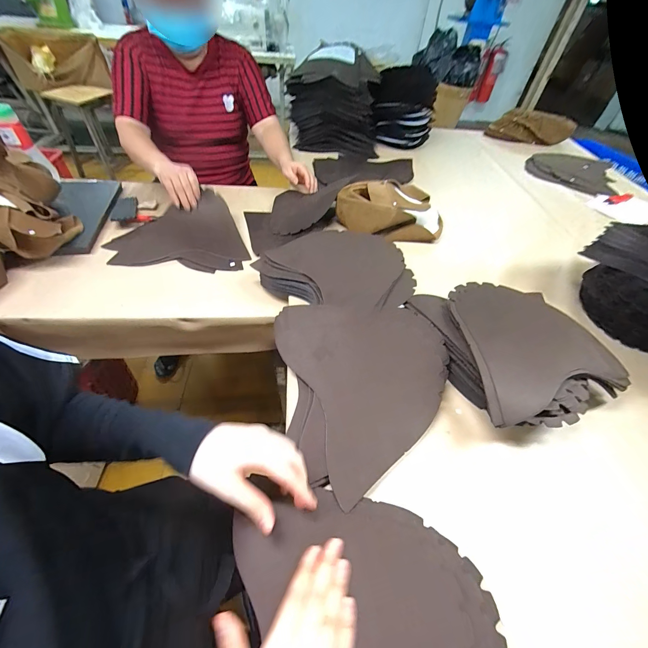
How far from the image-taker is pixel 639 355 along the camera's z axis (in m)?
0.520

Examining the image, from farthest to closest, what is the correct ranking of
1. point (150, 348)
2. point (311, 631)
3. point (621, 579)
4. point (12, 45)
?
point (12, 45) > point (150, 348) > point (621, 579) > point (311, 631)

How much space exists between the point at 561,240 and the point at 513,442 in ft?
2.137

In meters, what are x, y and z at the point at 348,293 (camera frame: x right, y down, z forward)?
(0.041, -0.051, 0.506)

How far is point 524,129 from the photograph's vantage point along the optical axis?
43.10 inches

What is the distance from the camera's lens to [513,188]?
36.24 inches

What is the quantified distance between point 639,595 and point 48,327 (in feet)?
2.973

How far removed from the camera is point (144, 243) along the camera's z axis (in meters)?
0.665

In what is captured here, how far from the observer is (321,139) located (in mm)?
952

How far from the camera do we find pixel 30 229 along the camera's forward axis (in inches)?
21.46

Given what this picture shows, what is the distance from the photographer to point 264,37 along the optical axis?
4.851 ft

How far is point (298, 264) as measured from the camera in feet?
1.816

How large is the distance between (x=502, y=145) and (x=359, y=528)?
130.1 centimetres

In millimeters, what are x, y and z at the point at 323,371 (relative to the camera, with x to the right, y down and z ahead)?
(-1, 69, 436)

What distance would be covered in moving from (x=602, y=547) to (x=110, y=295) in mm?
884

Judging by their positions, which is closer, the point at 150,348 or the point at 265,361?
the point at 150,348

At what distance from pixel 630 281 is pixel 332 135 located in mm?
847

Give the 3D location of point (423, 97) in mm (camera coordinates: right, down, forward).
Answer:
(310, -705, 928)

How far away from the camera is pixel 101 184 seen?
0.780 meters

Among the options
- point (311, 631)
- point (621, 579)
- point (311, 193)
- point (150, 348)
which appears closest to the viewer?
point (311, 631)

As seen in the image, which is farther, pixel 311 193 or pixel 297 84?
pixel 297 84

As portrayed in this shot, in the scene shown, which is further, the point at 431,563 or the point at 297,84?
the point at 297,84

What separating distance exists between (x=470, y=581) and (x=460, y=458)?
0.133m
